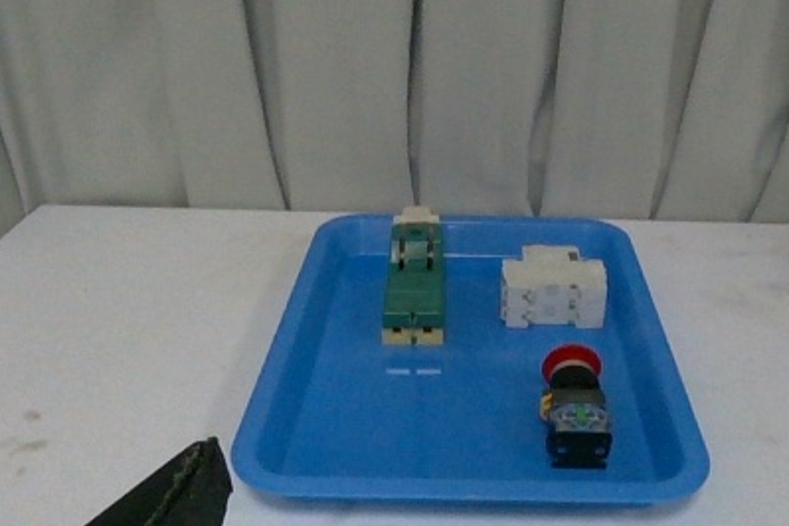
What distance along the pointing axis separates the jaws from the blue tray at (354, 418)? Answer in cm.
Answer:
31.7 centimetres
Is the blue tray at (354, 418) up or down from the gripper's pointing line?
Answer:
down
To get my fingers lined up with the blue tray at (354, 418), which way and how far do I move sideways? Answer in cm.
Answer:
7.7 centimetres left
